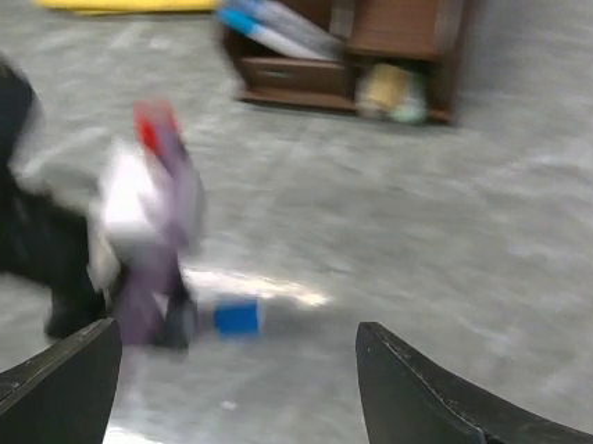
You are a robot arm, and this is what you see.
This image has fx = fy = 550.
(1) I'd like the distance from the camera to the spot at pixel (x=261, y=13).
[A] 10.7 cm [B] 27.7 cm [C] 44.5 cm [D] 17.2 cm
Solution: [C] 44.5 cm
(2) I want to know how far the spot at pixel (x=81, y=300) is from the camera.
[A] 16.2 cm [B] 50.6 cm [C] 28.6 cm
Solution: [C] 28.6 cm
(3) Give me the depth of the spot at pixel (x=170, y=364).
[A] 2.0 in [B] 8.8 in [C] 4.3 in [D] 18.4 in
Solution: [D] 18.4 in
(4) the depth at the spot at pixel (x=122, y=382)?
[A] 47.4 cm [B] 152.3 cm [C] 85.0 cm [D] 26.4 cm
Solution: [A] 47.4 cm
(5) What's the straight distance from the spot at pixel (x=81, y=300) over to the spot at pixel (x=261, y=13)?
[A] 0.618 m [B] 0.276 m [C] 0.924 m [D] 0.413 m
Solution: [B] 0.276 m
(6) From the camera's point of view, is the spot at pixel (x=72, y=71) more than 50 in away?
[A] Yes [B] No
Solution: [B] No
